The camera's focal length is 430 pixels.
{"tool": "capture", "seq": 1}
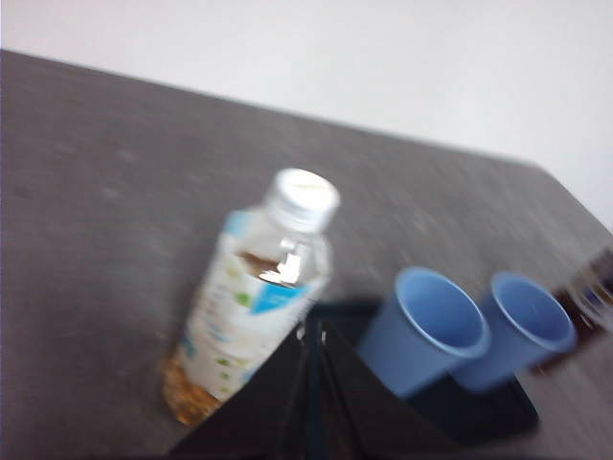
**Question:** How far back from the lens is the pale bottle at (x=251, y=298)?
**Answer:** 8.9 inches

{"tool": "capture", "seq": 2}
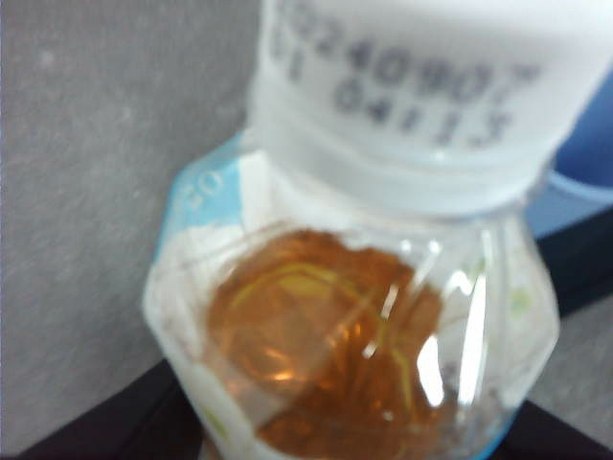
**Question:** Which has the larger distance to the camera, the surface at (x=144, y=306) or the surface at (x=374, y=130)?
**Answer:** the surface at (x=374, y=130)

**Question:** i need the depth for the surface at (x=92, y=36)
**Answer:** 13.6 inches

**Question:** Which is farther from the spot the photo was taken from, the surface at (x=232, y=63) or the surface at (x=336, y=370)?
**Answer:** the surface at (x=232, y=63)

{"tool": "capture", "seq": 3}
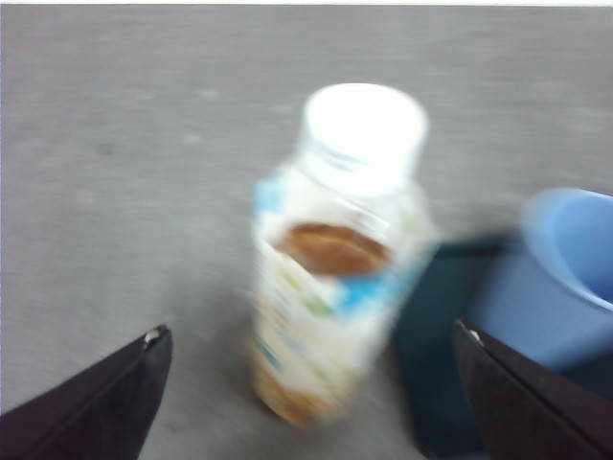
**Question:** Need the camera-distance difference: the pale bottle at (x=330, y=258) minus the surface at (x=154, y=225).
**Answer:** -8.6 inches

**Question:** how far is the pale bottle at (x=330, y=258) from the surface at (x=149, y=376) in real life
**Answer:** 2.6 inches

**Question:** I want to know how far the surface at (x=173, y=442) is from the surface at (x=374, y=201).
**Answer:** 8.2 inches

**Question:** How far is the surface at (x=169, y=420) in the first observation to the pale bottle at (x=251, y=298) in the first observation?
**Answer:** 6.3 inches

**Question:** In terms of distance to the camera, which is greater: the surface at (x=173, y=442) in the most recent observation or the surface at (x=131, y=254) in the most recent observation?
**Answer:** the surface at (x=131, y=254) in the most recent observation

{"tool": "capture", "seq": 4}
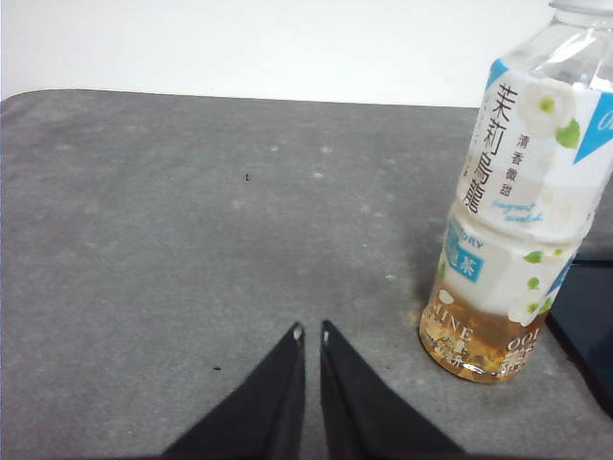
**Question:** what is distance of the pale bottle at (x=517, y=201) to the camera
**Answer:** 7.7 inches

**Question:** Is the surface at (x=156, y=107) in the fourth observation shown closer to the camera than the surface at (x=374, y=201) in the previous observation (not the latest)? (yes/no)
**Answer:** no

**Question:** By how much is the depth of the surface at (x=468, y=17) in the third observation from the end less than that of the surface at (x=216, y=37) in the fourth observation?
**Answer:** 13.6 inches

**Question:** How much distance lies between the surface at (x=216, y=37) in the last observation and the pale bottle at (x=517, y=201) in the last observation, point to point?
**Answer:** 22.8 inches

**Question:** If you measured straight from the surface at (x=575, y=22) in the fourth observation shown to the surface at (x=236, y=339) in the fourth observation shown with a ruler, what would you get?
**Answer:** 9.5 inches

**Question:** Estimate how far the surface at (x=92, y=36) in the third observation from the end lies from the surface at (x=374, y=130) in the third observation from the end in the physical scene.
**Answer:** 9.3 inches

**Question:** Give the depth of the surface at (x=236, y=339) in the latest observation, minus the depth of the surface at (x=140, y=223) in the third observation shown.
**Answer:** -3.4 inches

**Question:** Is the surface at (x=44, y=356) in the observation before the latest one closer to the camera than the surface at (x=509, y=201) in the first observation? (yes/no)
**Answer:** yes

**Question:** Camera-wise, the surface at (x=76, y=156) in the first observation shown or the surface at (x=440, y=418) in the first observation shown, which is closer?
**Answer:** the surface at (x=440, y=418) in the first observation shown

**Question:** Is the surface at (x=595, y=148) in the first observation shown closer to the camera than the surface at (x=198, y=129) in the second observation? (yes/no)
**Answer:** no

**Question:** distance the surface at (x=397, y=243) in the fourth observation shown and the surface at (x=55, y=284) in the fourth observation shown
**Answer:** 10.5 inches

